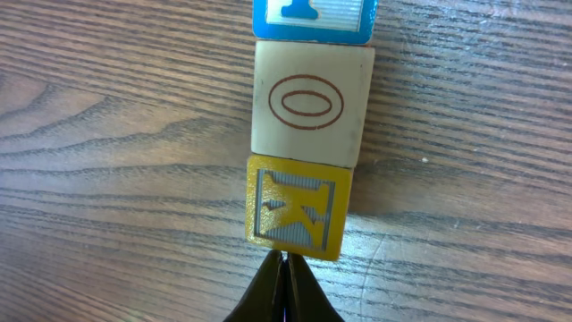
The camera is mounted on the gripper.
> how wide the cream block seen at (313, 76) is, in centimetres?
2.9 centimetres.
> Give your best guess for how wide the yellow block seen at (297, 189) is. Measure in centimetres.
2.9 centimetres.
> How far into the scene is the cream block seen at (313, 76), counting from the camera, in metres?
0.071 metres.
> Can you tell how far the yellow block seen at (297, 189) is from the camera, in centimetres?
8.2 centimetres.
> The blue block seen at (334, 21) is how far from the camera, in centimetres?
6.6 centimetres.
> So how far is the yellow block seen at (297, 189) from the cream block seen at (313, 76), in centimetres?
3.1 centimetres.
